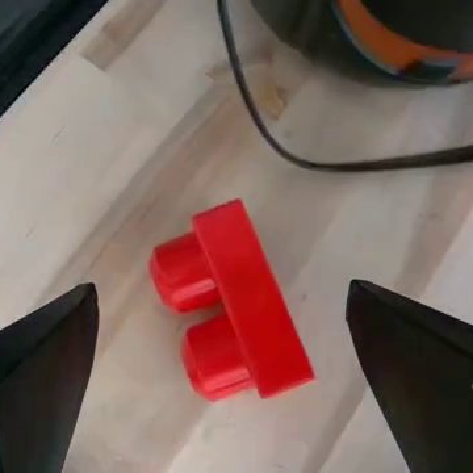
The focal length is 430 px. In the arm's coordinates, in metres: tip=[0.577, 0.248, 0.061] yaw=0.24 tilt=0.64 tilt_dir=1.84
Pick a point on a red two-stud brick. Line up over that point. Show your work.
Red two-stud brick: at (234, 302)
Spot straight below the gripper: (227, 314)
Gap right in the picture ≈ 0.002 m
Gap up in the picture ≈ 0.004 m
Picture right, in the arm's axes = (cos(yaw), sin(yaw)) = (cos(0.24), sin(0.24)) = (0.971, 0.238)
Picture up, in the arm's axes = (-sin(yaw), cos(yaw)) = (-0.238, 0.971)
Move = gap right · picture right + gap up · picture up = 0.002 · (0.971, 0.238) + 0.004 · (-0.238, 0.971) = (0.001, 0.004) m
Goal = tip + move = (0.577, 0.248) + (0.001, 0.004) = (0.578, 0.252) m
Distance to move = √(0.001² + 0.004²) = 0.004 m
Lined up to begin with (within 0.02 m)? 0.004 < 0.02, so yes
